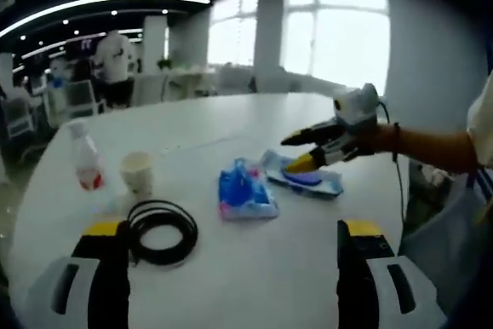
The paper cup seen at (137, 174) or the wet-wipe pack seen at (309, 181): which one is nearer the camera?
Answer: The paper cup.
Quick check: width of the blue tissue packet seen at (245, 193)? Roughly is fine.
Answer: 10 cm.
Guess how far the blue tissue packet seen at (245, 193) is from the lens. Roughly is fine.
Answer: 33 cm.
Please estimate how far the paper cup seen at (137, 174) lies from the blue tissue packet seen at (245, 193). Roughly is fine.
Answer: 19 cm.
